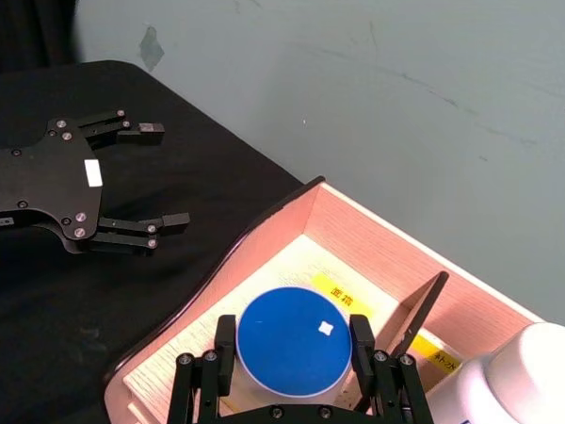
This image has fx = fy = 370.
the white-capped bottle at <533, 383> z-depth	13.1 cm
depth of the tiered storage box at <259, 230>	23.6 cm
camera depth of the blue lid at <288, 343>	14.8 cm
